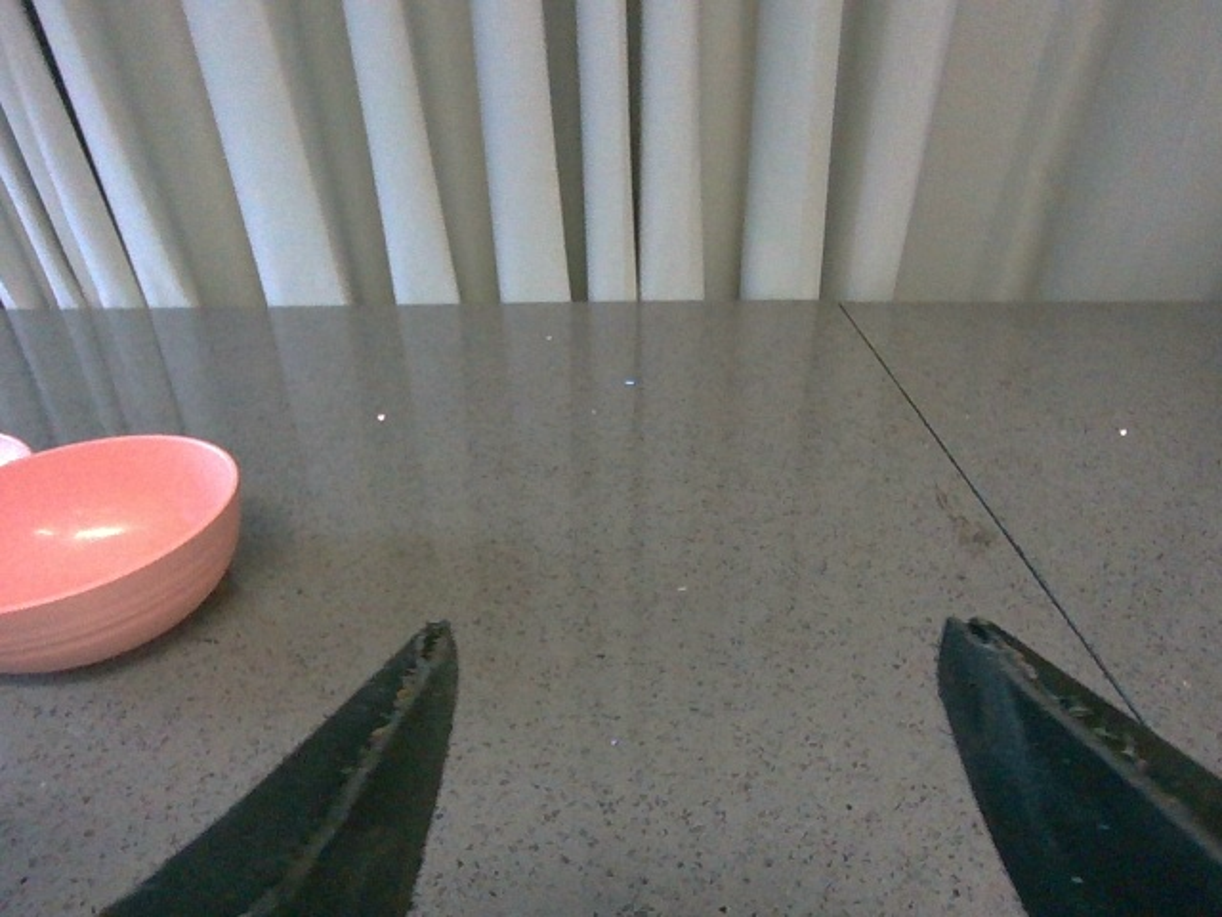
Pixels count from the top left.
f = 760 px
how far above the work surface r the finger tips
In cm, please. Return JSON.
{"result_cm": 16.3}
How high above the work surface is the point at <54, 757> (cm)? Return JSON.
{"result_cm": 0.0}
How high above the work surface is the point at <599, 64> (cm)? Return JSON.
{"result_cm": 20.1}
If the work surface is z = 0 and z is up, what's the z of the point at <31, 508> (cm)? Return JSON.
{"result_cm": 3.4}
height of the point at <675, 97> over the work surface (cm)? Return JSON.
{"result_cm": 17.6}
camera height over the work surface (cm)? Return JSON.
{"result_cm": 23.4}
